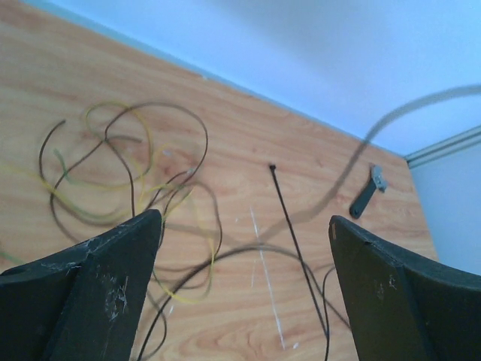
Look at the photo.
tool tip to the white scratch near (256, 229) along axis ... 112 millimeters.
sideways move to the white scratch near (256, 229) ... Right 13 millimeters.
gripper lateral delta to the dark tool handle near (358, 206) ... Right 201 millimeters.
